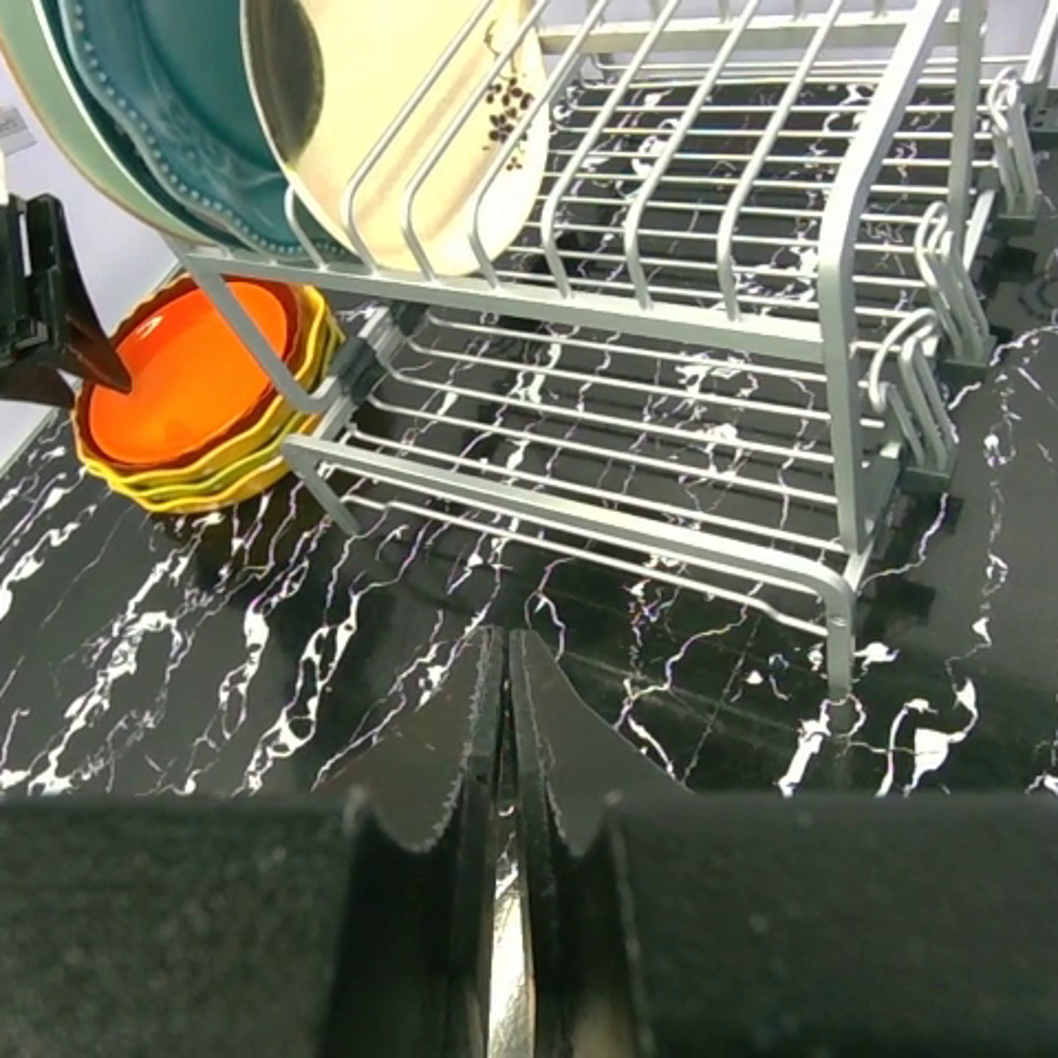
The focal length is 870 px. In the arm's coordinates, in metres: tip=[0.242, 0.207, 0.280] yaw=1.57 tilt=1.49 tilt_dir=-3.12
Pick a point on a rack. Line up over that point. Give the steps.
Rack: at (684, 391)
Going straight down, the gripper lands at: (720, 939)
Gap right in the image ≈ 0.024 m (measured in the arm's xy plane; from this camera angle, the point appears left of the landing spot)
Gap up in the image ≈ 0.296 m
Image right, in the arm's axes = (cos(yaw), sin(yaw)) = (cos(1.57), sin(1.57)) = (0.001, 1.000)
Image up, in the arm's axes = (-sin(yaw), cos(yaw)) = (-1.000, 0.001)
Move = gap right · image right + gap up · image up = 0.024 · (0.001, 1.000) + 0.296 · (-1.000, 0.001) = (-0.296, 0.024) m
New position = tip + move = (0.242, 0.207) + (-0.296, 0.024) = (-0.054, 0.231) m
Distance to move = √((-0.296)² + 0.024²) = 0.297 m
Already lined up (within 0.02 m)? 0.297 ≥ 0.02, so no
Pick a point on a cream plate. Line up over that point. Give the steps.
Cream plate: at (336, 67)
Going straight down, the gripper lands at: (720, 939)
Gap right in the image ≈ -0.067 m
Gap up in the image ≈ 0.260 m
Image right, in the arm's axes = (cos(yaw), sin(yaw)) = (cos(1.57), sin(1.57)) = (0.001, 1.000)
Image up, in the arm's axes = (-sin(yaw), cos(yaw)) = (-1.000, 0.001)
Move = gap right · image right + gap up · image up = -0.067 · (0.001, 1.000) + 0.260 · (-1.000, 0.001) = (-0.260, -0.067) m
New position = tip + move = (0.242, 0.207) + (-0.260, -0.067) = (-0.018, 0.140) m
Distance to move = √((-0.260)² + (-0.067)²) = 0.268 m
Already lined up (within 0.02 m)? 0.268 ≥ 0.02, so no
